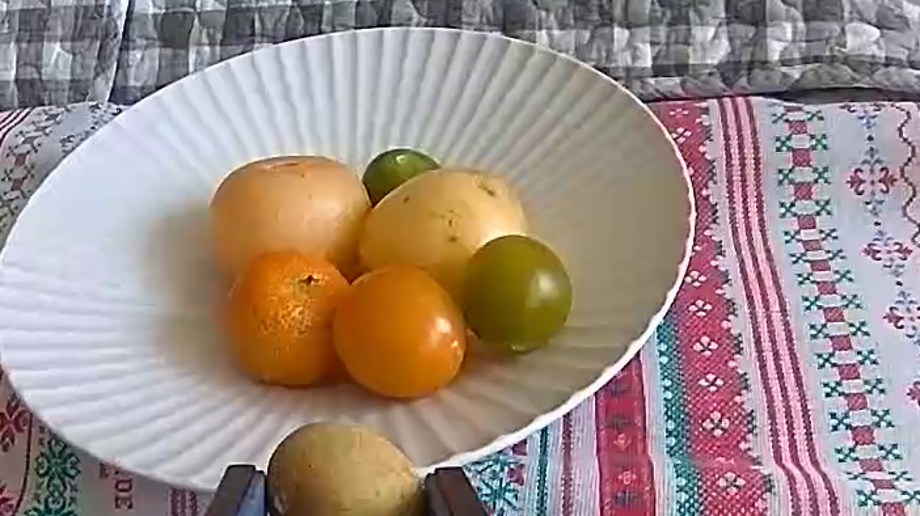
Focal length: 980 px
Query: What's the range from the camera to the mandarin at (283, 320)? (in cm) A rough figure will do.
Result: 26 centimeters
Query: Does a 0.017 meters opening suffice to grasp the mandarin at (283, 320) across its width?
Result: nope
